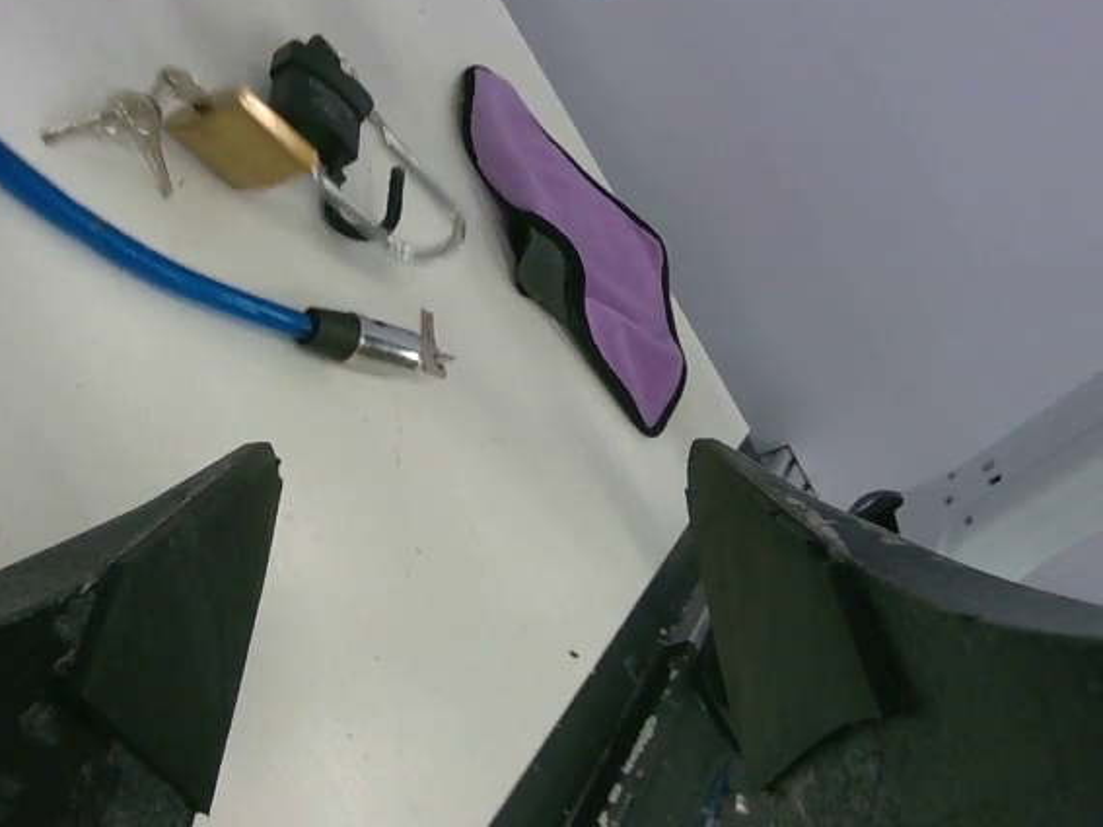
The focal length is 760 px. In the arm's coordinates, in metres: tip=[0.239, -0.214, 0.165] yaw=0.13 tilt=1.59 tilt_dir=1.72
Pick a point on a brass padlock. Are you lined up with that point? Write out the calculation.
Brass padlock: at (236, 135)
Going straight down, the gripper lands at: (123, 662)
Gap right in the picture ≈ -0.035 m (measured in the arm's xy plane; from this camera angle, the point appears right of the landing spot)
Gap up in the picture ≈ 0.204 m
Picture right, in the arm's axes = (cos(yaw), sin(yaw)) = (cos(0.13), sin(0.13)) = (0.992, 0.130)
Picture up, in the arm's axes = (-sin(yaw), cos(yaw)) = (-0.130, 0.992)
Move = gap right × picture right + gap up × picture up = -0.035 × (0.992, 0.130) + 0.204 × (-0.130, 0.992) = (-0.061, 0.198) m
Goal = tip + move = (0.239, -0.214) + (-0.061, 0.198) = (0.178, -0.016) m
Distance to move = √((-0.061)² + 0.198²) = 0.207 m
Lined up (within 0.02 m)? 0.207 ≥ 0.02, so no
